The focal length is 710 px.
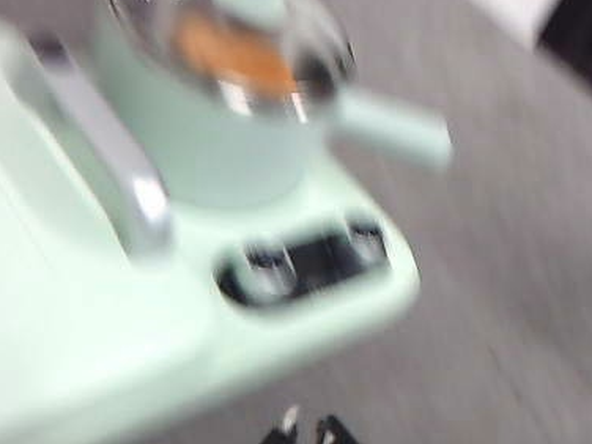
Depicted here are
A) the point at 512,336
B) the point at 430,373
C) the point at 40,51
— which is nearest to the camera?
the point at 40,51

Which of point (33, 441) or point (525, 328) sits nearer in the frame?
point (33, 441)

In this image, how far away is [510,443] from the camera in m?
0.477

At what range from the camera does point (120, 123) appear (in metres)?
0.371

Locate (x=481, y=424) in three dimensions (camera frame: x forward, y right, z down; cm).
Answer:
(48.0, 12.7, 13.9)

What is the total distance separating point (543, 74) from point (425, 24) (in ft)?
0.571

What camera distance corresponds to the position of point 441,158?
0.491 metres

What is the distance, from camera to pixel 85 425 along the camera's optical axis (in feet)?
1.075

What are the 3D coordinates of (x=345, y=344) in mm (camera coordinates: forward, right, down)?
(489, 34, 85)

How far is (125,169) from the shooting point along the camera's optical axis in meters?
0.351

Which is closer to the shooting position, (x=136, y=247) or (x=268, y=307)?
(x=136, y=247)

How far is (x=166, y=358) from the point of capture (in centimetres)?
33.6

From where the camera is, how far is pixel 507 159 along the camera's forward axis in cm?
76.0

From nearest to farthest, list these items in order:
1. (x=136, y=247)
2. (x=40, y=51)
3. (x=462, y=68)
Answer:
(x=136, y=247)
(x=40, y=51)
(x=462, y=68)

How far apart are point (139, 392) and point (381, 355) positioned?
0.675ft

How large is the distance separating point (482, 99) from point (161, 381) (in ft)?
1.997

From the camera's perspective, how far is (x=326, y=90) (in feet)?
1.436

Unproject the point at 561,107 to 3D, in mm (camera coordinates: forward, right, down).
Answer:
(903, 332, -142)

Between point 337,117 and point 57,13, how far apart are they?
33.1 cm

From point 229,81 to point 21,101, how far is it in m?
0.120

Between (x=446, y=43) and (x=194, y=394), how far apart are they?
2.177ft

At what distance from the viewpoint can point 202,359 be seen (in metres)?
0.360

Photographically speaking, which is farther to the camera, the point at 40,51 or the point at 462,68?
the point at 462,68
